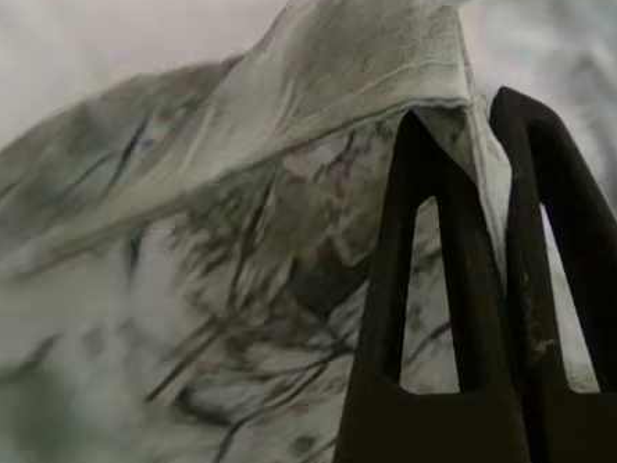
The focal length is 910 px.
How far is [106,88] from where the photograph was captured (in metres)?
0.301

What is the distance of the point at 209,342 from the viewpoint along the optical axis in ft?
0.848

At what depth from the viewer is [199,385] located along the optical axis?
258mm

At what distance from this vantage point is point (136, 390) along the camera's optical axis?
0.847ft

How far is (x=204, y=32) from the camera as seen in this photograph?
31.4 centimetres

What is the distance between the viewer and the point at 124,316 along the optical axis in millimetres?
258

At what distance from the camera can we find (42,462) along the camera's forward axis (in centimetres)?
25.6

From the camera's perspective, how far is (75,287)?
259mm

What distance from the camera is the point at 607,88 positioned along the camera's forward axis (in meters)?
0.348

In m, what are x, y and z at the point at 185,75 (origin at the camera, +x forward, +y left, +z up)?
(0.303, 0.040, 0.052)
